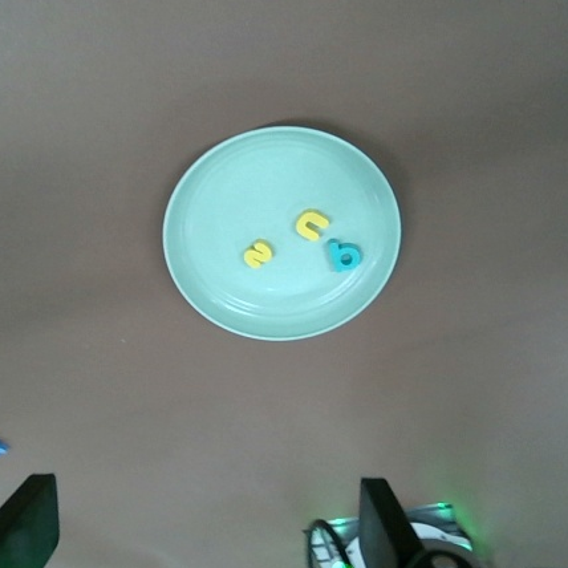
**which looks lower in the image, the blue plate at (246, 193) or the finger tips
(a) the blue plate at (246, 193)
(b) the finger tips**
(b)

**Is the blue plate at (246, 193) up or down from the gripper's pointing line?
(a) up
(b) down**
(a)

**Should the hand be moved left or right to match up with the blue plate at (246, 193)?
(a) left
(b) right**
(b)

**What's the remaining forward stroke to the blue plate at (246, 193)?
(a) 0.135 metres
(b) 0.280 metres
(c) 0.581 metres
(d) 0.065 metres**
(b)

